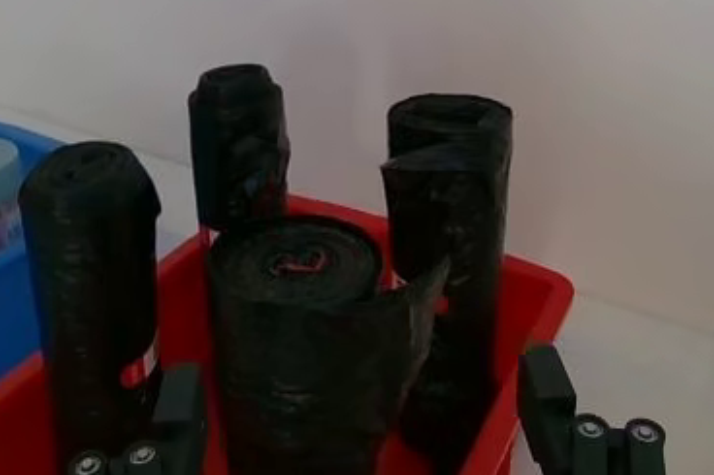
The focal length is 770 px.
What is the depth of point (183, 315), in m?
0.364
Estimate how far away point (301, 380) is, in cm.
19.3
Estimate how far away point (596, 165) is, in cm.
43.1
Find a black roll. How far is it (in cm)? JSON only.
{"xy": [319, 349], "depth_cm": 18.9}
